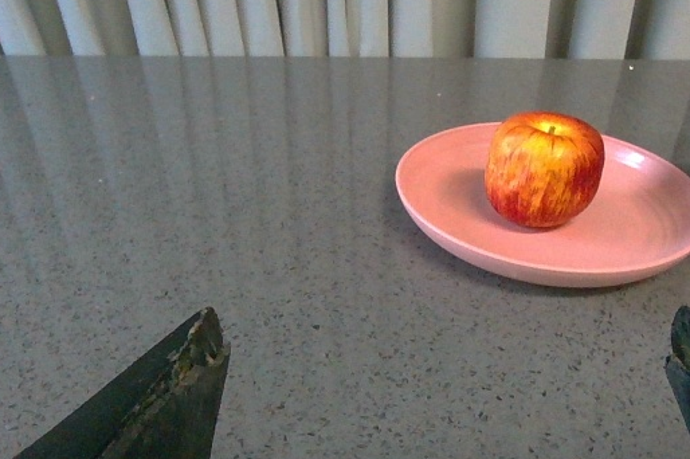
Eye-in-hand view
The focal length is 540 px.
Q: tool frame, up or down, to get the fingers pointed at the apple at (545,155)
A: Down.
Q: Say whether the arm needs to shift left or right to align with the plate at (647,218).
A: Right.
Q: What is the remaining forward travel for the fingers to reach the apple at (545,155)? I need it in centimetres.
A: 20 cm.
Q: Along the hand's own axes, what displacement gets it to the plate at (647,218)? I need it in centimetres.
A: Right 16 cm, down 11 cm, forward 22 cm.
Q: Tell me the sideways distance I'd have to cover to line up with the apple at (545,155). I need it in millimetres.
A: Right 79 mm.
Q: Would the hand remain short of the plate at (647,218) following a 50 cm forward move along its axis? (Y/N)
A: N.
